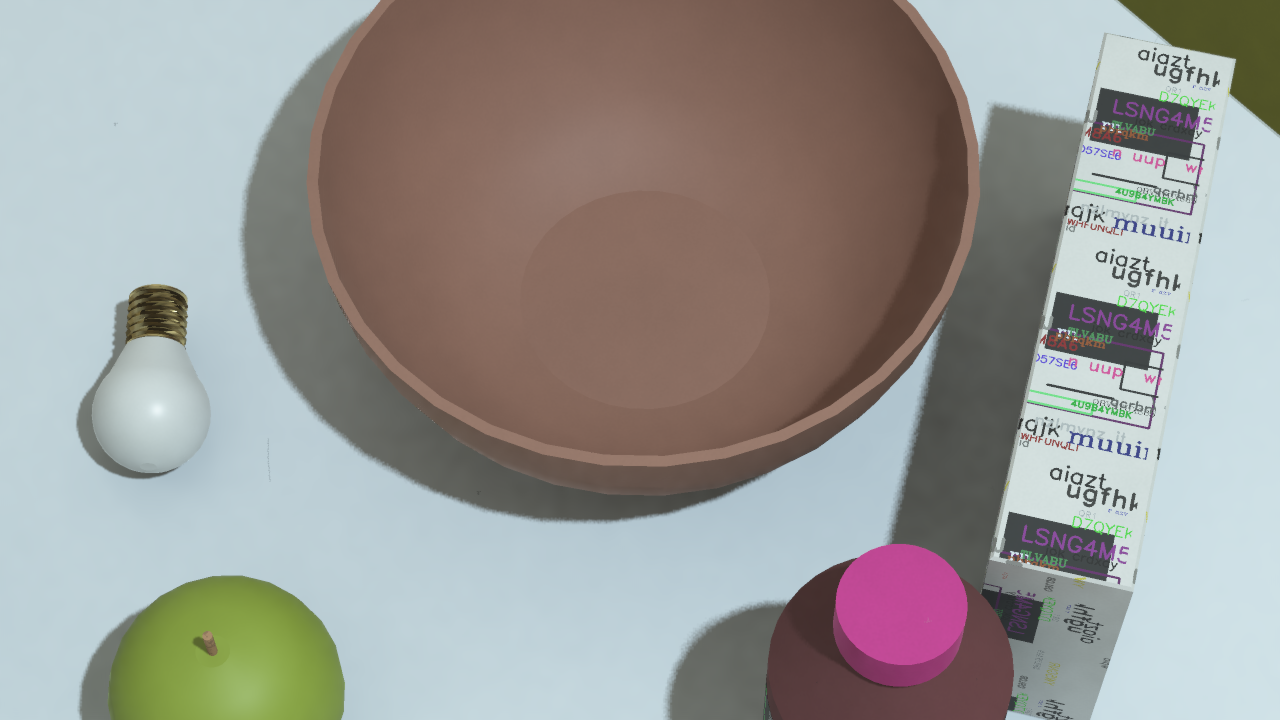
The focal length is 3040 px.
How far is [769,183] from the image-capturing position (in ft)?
2.875

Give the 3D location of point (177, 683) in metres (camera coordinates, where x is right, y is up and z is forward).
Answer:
(-0.115, -0.081, 0.756)

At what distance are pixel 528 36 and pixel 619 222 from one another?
5.9 centimetres

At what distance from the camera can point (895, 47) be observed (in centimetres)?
83.6

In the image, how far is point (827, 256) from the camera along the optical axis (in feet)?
2.829

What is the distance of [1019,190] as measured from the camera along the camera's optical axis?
0.885 meters

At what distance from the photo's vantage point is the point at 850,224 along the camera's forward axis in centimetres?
85.9

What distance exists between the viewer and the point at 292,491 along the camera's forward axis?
841 millimetres

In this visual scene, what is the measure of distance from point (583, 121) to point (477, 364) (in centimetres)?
8.4

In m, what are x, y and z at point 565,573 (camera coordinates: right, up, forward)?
(-0.020, -0.058, 0.829)

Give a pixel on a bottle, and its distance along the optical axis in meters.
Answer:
(889, 644), 0.686 meters

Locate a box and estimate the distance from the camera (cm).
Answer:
[1104, 370], 75.3 cm

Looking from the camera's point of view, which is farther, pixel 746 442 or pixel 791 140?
pixel 791 140

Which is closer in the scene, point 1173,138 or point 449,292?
point 1173,138

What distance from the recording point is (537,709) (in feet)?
2.659

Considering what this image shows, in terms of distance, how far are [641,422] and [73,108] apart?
200 millimetres

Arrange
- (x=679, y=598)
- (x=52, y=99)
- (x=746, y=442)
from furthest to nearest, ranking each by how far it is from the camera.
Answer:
(x=52, y=99) > (x=679, y=598) > (x=746, y=442)

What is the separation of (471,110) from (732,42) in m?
0.077

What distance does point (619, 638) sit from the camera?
820 mm
